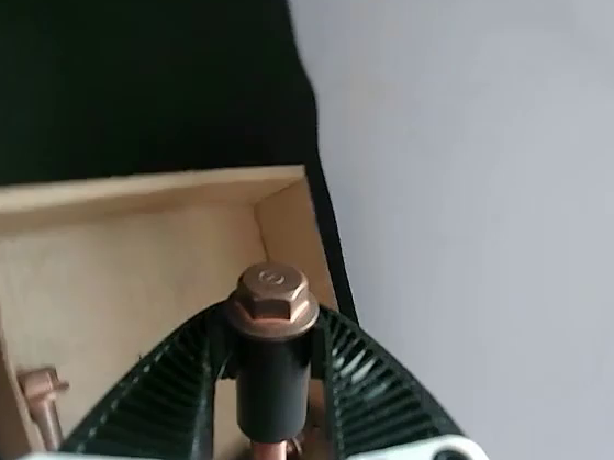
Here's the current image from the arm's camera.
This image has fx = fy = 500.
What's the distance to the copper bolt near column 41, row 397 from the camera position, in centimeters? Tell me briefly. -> Somewhere near 18.5 centimeters.
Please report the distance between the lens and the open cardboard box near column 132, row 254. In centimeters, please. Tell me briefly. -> Looks like 23.7 centimeters.
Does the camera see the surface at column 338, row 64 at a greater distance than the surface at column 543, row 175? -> yep
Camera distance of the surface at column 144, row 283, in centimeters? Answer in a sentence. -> That's 23.9 centimeters.
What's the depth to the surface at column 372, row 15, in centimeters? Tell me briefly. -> Around 32.7 centimeters.
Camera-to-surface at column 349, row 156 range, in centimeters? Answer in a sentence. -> It's roughly 35.1 centimeters from the lens.
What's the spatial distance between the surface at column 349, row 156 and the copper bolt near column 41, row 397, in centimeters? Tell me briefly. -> roughly 23.9 centimeters
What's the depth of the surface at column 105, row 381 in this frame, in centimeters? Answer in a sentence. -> The camera is 21.2 centimeters from the surface at column 105, row 381.
